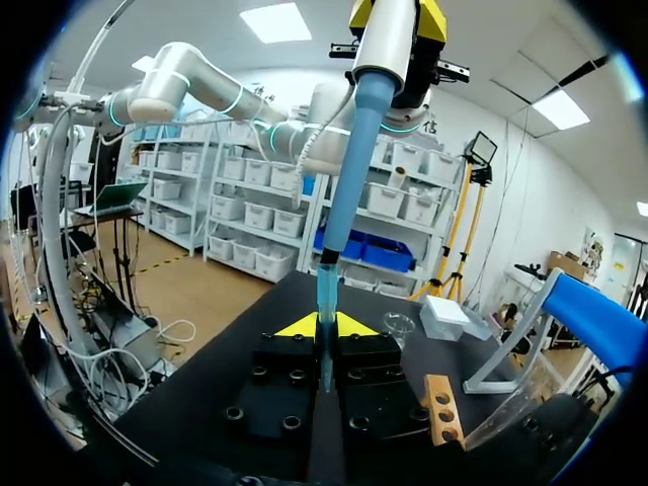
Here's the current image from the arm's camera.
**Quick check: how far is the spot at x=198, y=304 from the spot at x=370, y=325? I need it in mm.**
1521 mm

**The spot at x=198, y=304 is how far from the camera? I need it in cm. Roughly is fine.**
It's about 143 cm away.

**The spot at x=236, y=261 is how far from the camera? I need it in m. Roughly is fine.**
Roughly 2.06 m.

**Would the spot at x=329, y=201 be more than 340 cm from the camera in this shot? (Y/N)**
N.

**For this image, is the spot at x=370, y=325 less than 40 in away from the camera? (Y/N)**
Y.

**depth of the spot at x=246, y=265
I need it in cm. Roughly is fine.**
Looks like 204 cm.

